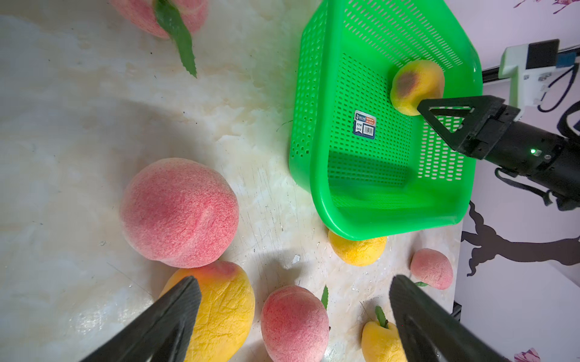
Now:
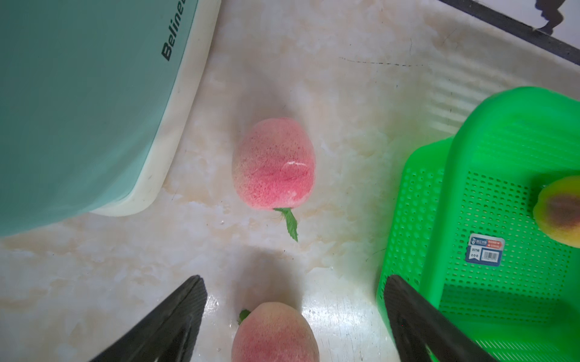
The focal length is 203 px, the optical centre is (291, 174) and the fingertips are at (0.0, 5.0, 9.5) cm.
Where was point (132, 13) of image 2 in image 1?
out of view
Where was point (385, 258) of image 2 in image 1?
[292, 130]
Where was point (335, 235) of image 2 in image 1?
[242, 100]
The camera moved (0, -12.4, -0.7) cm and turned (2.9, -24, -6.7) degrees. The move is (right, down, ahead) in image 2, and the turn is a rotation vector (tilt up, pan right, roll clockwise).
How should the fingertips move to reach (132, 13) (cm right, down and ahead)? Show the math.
In image 1: out of view, so can't triangulate
Depth ~ 9.7 cm
Right of the camera ~ -7.7 cm
Down from the camera ~ -7.3 cm
Offset = (right, down, depth) - fingertips = (-7.7, -7.3, 9.7) - (0.0, 5.0, 9.5) = (-7.7, -12.3, 0.2) cm
Would closing now pinch that exact spot? no
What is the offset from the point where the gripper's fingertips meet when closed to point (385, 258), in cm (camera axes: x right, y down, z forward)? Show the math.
In image 1: (292, 130)
Lens distortion: small
Without the rotation = (292, 130) rotated by (-2.9, 24, 6.7) degrees = (387, 143)
Shift in y = 143 - 258 = -115 px
Pixels from centre = 143 - 174 = -31 px
Depth = (focal length * move down - pixels from centre * move ahead) / shift = (203 * (-12.4) - (-31) * (-0.7)) / (-115) = (-2517.2 - 21.7) / (-115) = -2538.9 / (-115) = 22.1 cm
Right of the camera ~ 10.2 cm
Down from the camera ~ 8.6 cm
Offset = (right, down, depth) - fingertips = (10.2, 8.6, 22.1) - (0.0, 5.0, 9.5) = (10.2, 3.6, 12.6) cm
Would closing now pinch that exact spot? no
